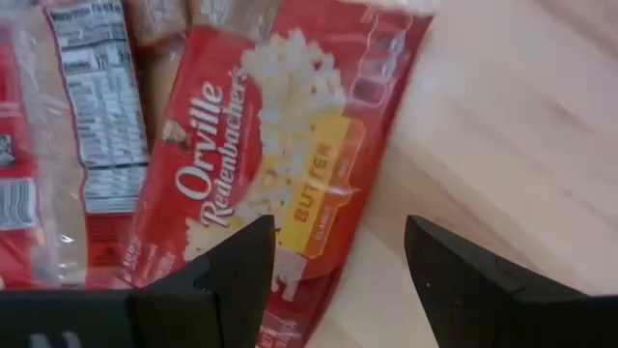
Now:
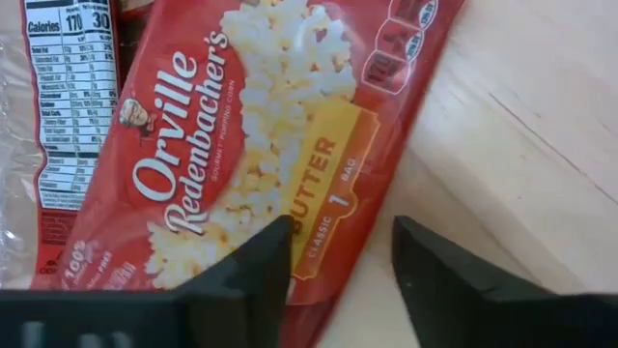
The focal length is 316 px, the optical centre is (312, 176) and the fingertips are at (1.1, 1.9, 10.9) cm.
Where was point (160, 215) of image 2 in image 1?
[197, 211]
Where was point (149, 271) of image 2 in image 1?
[186, 258]
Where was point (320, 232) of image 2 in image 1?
[324, 219]
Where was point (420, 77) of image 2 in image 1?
[395, 92]
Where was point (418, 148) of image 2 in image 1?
[399, 144]
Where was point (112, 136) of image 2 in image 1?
[157, 151]
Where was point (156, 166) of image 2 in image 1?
[195, 172]
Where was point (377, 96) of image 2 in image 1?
[362, 109]
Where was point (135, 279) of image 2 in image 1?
[176, 266]
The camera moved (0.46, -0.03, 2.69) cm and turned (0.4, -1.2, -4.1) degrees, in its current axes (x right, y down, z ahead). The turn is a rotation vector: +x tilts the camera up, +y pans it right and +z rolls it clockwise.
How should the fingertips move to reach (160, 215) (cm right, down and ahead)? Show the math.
Match in image 1: (197, 211)
Lens distortion: small
Corrected for the turn = (197, 211) rotated by (-0.4, 1.2, 4.1) degrees = (202, 205)
Parallax in x = 202 - 160 = 42 px
Pixels from centre = 202 - 312 = -110 px
Depth = (focal length × move right - pixels from centre × move ahead) / parallax = (316 × 0.46 - (-110) × 2.69) / 42 = (145.36 - (-295.9)) / 42 = 441.26 / 42 = 10.5 cm
Right of the camera = (x - centre x) × depth / focal length = (160 - 312) × 10.5 / 316 = -5.1 cm
Down from the camera = (y - centre y) × depth / focal length = (215 - 176) × 10.5 / 316 = 1.3 cm
From the fingertips = (right, down, depth) - fingertips = (-5.1, 1.3, 10.5) - (1.1, 1.9, 10.9) = (-6.2, -0.6, -0.4) cm
Between the fingers? no
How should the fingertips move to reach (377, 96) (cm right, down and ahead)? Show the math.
Match in image 1: (362, 109)
Lens distortion: small, but there's too little parallax to triangulate reliably
Depth ≈ 9.4 cm
Right of the camera = (x - centre x) × depth / focal length = (377 - 312) × 9.4 / 316 = 1.9 cm
Down from the camera = (y - centre y) × depth / focal length = (96 - 176) × 9.4 / 316 = -2.4 cm
From the fingertips = (right, down, depth) - fingertips = (1.9, -2.4, 9.4) - (1.1, 1.9, 10.9) = (0.8, -4.3, -1.5) cm
Between the fingers? no
